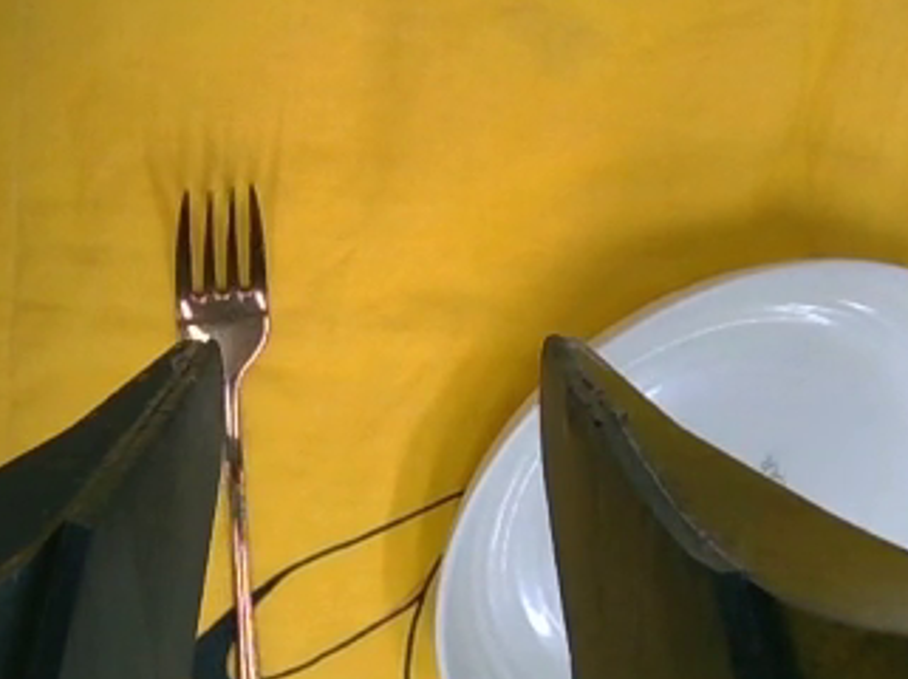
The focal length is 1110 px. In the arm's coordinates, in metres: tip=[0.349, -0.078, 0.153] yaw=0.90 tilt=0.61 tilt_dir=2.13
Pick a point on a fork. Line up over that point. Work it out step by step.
Fork: pixel (227, 315)
Where the gripper would land: (261, 150)
Error right in the image: about -0.011 m
Error up in the image: about -0.043 m
Image right, in the arm's axes = (cos(yaw), sin(yaw)) = (cos(0.90), sin(0.90)) = (0.622, 0.783)
Image up, in the arm's axes = (-sin(yaw), cos(yaw)) = (-0.783, 0.622)
Move = error right * image right + error up * image up = -0.011 * (0.622, 0.783) + (-0.043) * (-0.783, 0.622) = (0.027, -0.035) m
New position = tip + move = (0.349, -0.078) + (0.027, -0.035) = (0.376, -0.113) m
Distance to move = sqrt(0.027^2 + (-0.035)^2) = 0.044 m
Lined up already (within 0.02 m)? 0.044 >= 0.02, so no
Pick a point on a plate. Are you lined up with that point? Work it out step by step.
Plate: pixel (861, 380)
Where the gripper would land: (261, 150)
Error right in the image: about 0.177 m
Error up in the image: about -0.079 m
Image right, in the arm's axes = (cos(yaw), sin(yaw)) = (cos(0.90), sin(0.90)) = (0.622, 0.783)
Image up, in the arm's axes = (-sin(yaw), cos(yaw)) = (-0.783, 0.622)
Move = error right * image right + error up * image up = 0.177 * (0.622, 0.783) + (-0.079) * (-0.783, 0.622) = (0.172, 0.089) m
New position = tip + move = (0.349, -0.078) + (0.172, 0.089) = (0.521, 0.011) m
Distance to move = sqrt(0.172^2 + 0.089^2) = 0.194 m
Lined up (within 0.02 m)? 0.194 >= 0.02, so no
